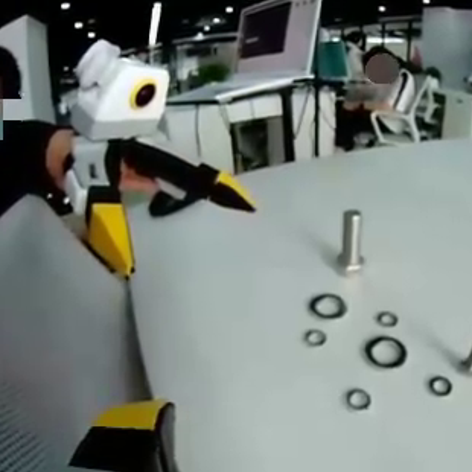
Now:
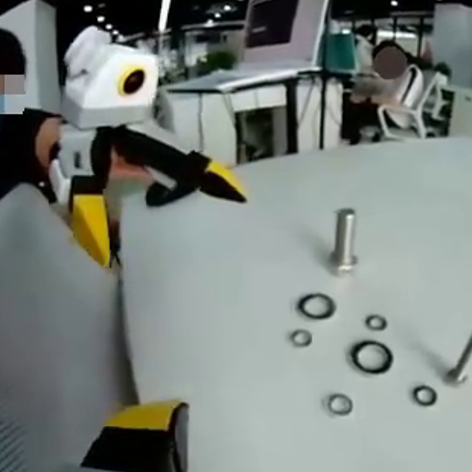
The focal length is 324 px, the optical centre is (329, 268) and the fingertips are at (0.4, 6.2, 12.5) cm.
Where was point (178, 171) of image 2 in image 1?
[188, 182]
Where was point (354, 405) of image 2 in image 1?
[371, 399]
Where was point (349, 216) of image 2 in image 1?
[355, 218]
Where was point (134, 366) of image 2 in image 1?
[148, 370]
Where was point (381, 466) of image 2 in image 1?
[401, 458]
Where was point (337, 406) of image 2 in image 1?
[356, 401]
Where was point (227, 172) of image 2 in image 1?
[235, 182]
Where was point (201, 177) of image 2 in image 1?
[211, 187]
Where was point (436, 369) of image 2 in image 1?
[449, 360]
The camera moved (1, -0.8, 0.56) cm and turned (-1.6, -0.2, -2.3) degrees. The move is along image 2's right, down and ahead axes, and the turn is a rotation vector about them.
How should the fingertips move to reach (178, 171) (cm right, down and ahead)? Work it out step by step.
Same point in image 1: (188, 182)
Lens distortion: too large to triangulate
Estimated depth ≈ 23.4 cm
Right of the camera ≈ -12.2 cm
Down from the camera ≈ -7.9 cm
Offset = (right, down, depth) − fingertips = (-12.2, -7.9, 23.4) − (0.4, 6.2, 12.5) = (-12.6, -14.1, 10.9) cm
Between the fingers? no
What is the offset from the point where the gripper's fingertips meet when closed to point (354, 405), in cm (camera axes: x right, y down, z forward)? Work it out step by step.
Same point in image 1: (371, 399)
Lens distortion: small
Without the rotation = (371, 399) rotated by (1.6, 0.2, 2.3) degrees = (367, 390)
Shift in y = 390 − 405 = -15 px
Pixels from centre = 390 − 268 = 122 px
Depth = (focal length × move down − pixels from centre × move ahead) / shift = (324 × (-0.8) − 122 × 0.56) / (-15) = (-259.2 − 68.32) / (-15) = -327.52 / (-15) = 21.8 cm
Right of the camera ≈ 1.8 cm
Down from the camera ≈ 9.9 cm
Offset = (right, down, depth) − fingertips = (1.8, 9.9, 21.8) − (0.4, 6.2, 12.5) = (1.4, 3.7, 9.3) cm
Between the fingers? no
